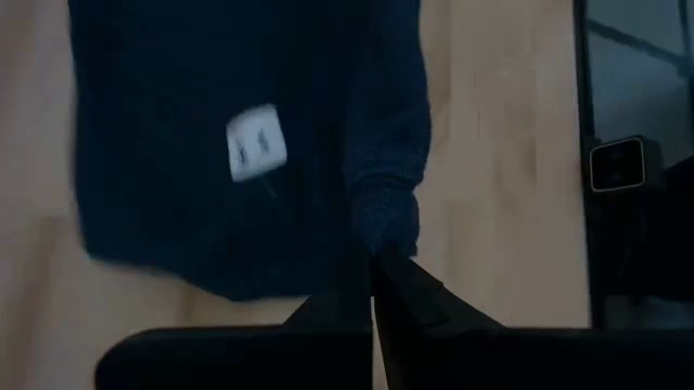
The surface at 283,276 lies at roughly 22.0 centimetres from the camera.
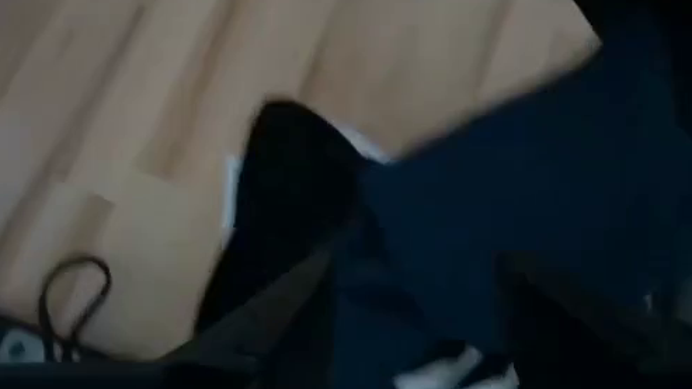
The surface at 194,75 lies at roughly 36.8 centimetres from the camera.
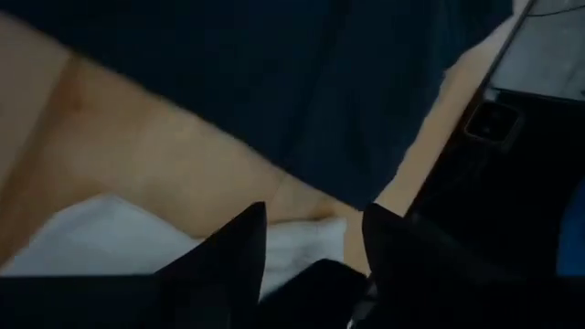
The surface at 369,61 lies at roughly 22.0 centimetres from the camera.
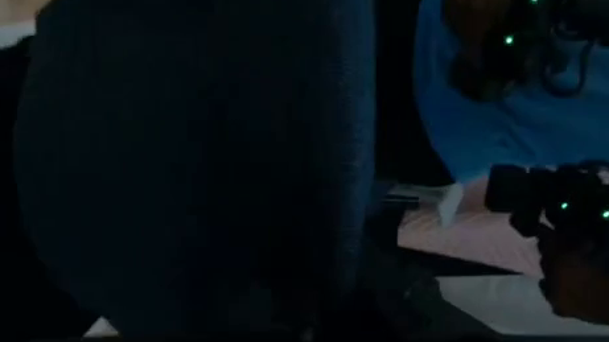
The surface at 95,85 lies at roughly 13.2 centimetres from the camera.
